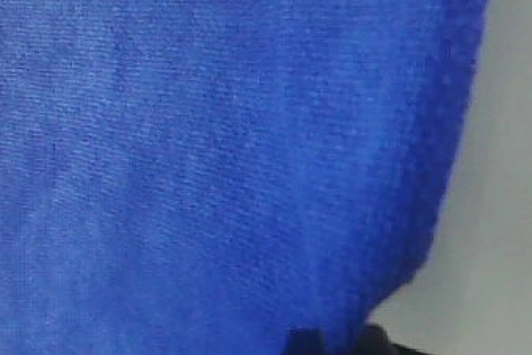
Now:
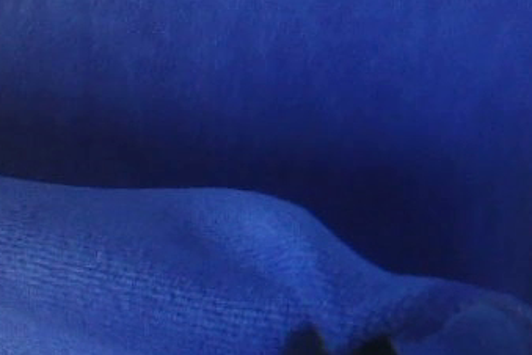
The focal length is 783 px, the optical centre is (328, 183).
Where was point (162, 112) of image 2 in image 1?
out of view
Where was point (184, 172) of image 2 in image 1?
out of view
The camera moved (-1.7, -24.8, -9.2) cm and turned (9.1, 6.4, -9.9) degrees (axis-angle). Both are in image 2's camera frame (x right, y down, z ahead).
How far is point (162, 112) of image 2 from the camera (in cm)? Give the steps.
Match in image 1: out of view, so can't triangulate
Depth by eye ≈ 25.8 cm
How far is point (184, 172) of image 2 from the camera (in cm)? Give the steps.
Match in image 1: out of view, so can't triangulate
Depth by eye ≈ 25.5 cm
